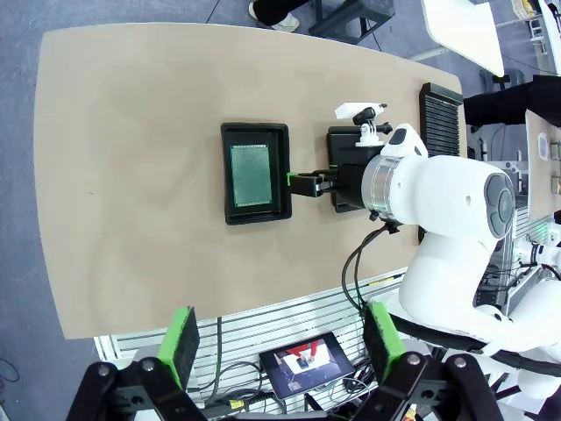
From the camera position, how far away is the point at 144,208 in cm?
53.8

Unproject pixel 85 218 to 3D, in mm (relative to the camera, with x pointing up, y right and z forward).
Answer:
(-8, -350, 491)

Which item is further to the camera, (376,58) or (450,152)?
(450,152)

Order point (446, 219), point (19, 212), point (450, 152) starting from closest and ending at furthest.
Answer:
point (446, 219)
point (450, 152)
point (19, 212)

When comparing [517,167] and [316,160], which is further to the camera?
[517,167]

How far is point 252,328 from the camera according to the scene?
81.5 centimetres

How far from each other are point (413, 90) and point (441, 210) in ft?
2.09

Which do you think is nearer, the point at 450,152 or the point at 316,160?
the point at 316,160

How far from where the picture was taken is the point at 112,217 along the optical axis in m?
0.51

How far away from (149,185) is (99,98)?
7.44 inches

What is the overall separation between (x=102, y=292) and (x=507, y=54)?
14.064 feet

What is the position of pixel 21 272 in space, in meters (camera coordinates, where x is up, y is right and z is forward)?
(-0.268, -1.198, 1.087)

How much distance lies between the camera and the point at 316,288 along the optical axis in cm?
72.1

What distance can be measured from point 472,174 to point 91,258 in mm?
598

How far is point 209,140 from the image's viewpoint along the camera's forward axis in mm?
577

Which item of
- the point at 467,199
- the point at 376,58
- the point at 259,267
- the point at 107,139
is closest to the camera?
the point at 467,199

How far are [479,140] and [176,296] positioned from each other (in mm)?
2839

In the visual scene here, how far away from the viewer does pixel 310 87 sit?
659mm

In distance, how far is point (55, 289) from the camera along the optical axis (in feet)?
1.55

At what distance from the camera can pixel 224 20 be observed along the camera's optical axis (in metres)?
1.38

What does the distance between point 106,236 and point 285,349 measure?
58.5 centimetres

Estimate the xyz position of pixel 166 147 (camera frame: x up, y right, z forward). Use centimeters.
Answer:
(12.1, -21.0, 54.4)

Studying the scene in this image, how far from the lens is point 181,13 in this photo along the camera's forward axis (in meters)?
1.28
